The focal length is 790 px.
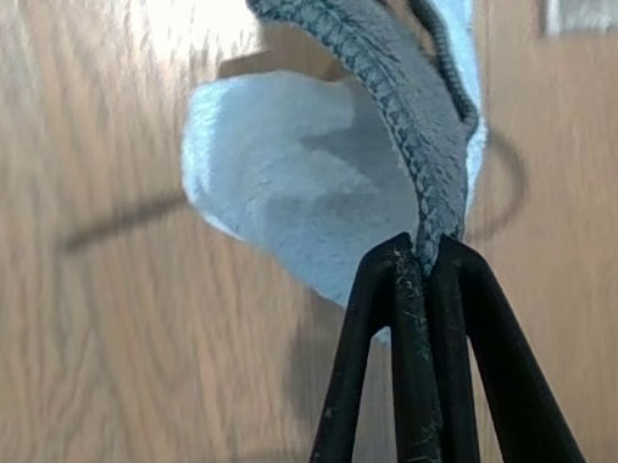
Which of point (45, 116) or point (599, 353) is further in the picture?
point (599, 353)

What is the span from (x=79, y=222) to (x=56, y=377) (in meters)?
0.106

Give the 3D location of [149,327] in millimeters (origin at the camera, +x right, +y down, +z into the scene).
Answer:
(-100, 62, 506)

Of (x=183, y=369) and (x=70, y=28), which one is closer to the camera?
(x=70, y=28)

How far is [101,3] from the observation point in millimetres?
448

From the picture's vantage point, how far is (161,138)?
47.0 cm

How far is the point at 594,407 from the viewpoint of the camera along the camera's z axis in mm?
529

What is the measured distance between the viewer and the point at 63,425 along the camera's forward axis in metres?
0.524

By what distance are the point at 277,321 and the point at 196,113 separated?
13.9 cm

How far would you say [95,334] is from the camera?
1.659 feet

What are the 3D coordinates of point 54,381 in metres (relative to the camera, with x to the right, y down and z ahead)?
(-0.163, 0.098, 0.515)

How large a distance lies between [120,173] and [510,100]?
23.1 centimetres

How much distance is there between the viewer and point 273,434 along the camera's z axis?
0.532 metres

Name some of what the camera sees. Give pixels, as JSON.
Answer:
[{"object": "cloth", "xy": [352, 123]}]

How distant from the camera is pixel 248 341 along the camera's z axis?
51.1cm

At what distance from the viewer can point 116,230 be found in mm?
486

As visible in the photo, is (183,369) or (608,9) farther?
(183,369)

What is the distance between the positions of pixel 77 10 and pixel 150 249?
0.139 metres
